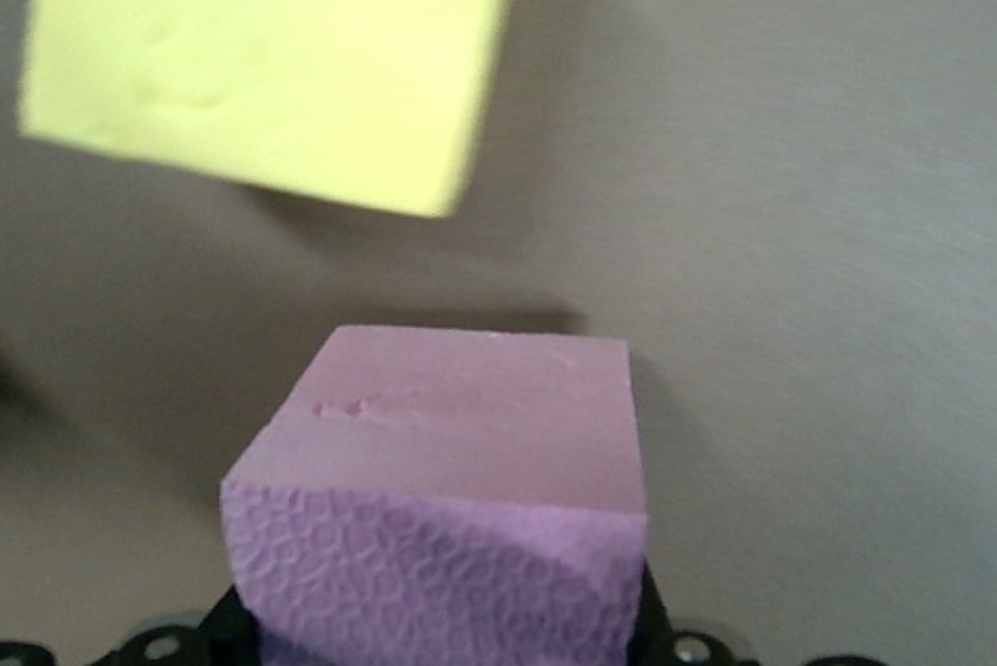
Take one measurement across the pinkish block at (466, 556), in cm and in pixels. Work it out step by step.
Physical span: about 5.9 cm
Edge pixels: (230, 556), (643, 556)
Span in the image = 643 - 230 = 413 px
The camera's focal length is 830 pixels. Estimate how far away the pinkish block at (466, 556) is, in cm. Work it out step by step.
Distance = focal length * physical span / span in the image = 830 * 5.9 / 413 = 11.9 cm
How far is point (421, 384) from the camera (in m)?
0.148
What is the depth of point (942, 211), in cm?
17.9
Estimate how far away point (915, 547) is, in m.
0.198
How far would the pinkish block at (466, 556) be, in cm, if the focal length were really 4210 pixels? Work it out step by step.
Distance = focal length * physical span / span in the image = 4210 * 5.9 / 413 = 60.1 cm
